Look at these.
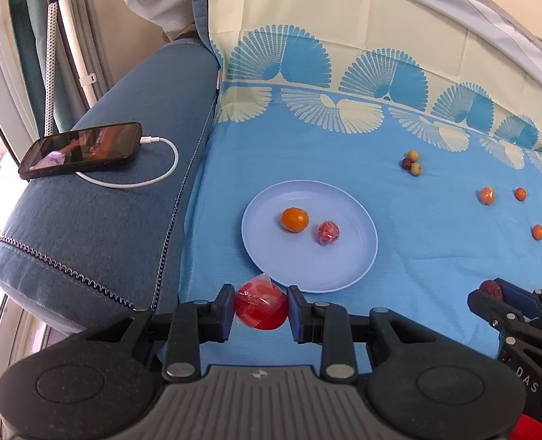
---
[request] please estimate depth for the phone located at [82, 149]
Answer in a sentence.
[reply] By my estimate, the phone located at [82, 149] is 0.252 m from the camera.
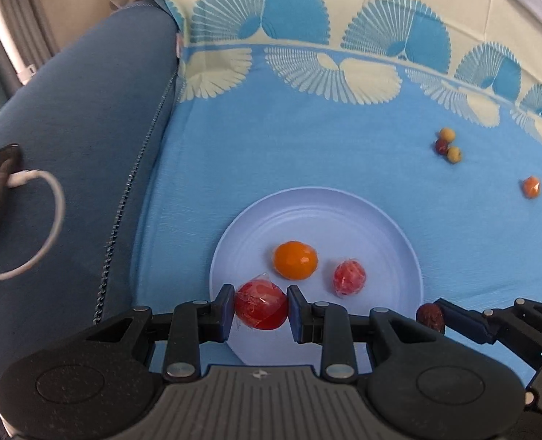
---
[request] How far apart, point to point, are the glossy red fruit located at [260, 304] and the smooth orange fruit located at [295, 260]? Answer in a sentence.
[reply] From the glossy red fruit located at [260, 304] to the smooth orange fruit located at [295, 260] it is 0.108 m.
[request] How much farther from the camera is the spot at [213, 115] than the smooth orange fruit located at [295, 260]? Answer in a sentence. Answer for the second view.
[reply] The difference in camera distance, the spot at [213, 115] minus the smooth orange fruit located at [295, 260], is 0.151 m.
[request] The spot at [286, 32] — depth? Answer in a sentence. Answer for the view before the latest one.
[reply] The distance between the camera and the spot at [286, 32] comes out to 0.558 m.
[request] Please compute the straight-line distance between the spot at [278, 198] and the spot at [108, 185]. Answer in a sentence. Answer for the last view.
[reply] The Euclidean distance from the spot at [278, 198] to the spot at [108, 185] measures 0.174 m.
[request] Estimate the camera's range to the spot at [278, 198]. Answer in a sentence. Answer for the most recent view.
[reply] The depth at the spot at [278, 198] is 0.280 m.
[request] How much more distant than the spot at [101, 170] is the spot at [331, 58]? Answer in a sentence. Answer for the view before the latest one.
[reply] The spot at [331, 58] is more remote from the camera than the spot at [101, 170] by 0.347 m.
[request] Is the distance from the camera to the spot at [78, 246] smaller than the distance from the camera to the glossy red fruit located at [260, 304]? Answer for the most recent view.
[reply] No
